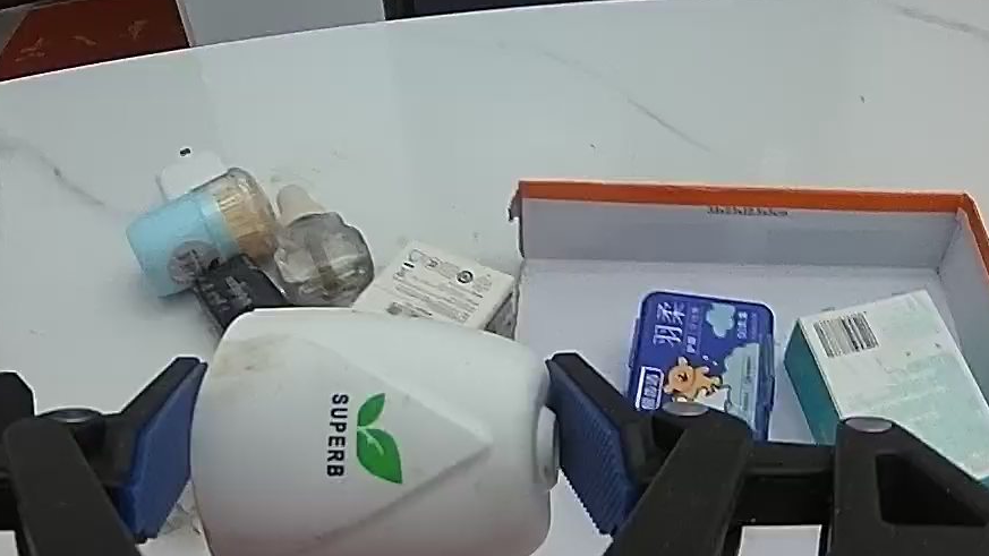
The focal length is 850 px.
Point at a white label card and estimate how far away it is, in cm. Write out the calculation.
Pixel: (441, 285)
Edge pixels: (376, 275), (514, 299)
Apparent size = √((514 − 376)² + (299 − 275)²) = 140 px
Actual size ≈ 6.4 cm
Depth = focal length × actual size ÷ apparent size = 850 × 6.4 ÷ 140 = 38.9 cm
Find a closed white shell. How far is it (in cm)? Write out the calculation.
Pixel: (378, 438)
Edge pixels: (192, 451), (554, 451)
Apparent size = 554 − 192 = 362 px
Actual size ≈ 5.3 cm
Depth = focal length × actual size ÷ apparent size = 850 × 5.3 ÷ 362 = 12.4 cm
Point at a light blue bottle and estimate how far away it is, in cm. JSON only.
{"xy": [175, 240], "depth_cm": 41.1}
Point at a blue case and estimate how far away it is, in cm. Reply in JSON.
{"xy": [701, 365], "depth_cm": 31.2}
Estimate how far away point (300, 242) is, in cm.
41.8
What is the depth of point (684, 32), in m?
0.555
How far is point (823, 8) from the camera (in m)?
0.556
